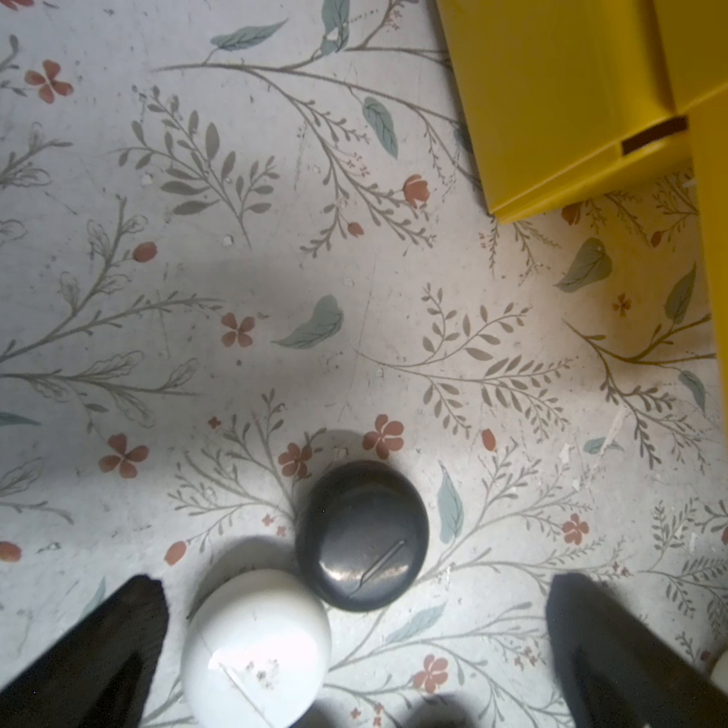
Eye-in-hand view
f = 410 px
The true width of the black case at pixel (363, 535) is 4.7 centimeters.
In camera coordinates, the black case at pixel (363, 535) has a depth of 13.9 centimeters.
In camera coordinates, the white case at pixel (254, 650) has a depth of 12.9 centimeters.
